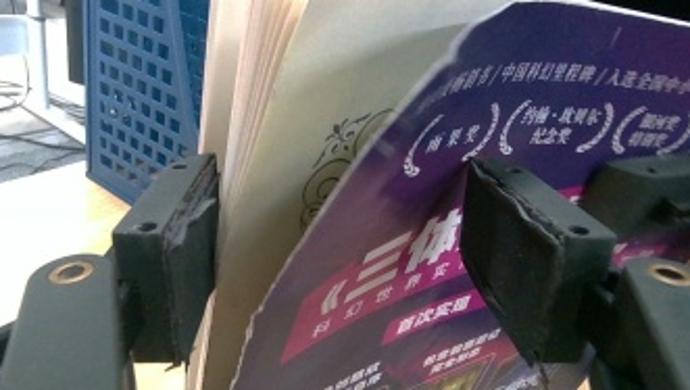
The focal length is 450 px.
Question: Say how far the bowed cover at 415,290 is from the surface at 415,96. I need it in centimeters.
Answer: Approximately 5.8 cm.

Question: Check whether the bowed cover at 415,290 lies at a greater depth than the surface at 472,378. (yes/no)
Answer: no

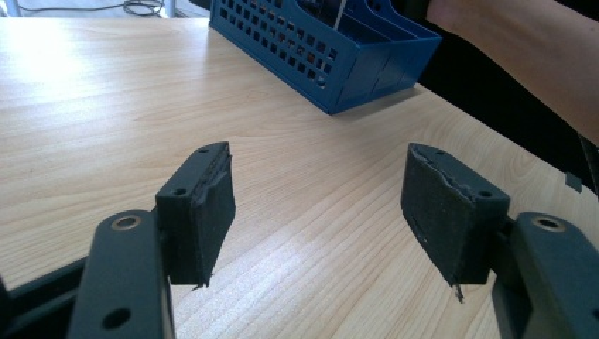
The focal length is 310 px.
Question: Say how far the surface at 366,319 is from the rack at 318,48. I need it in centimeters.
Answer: Approximately 28.8 cm.

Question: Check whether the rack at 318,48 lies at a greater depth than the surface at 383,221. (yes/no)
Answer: yes

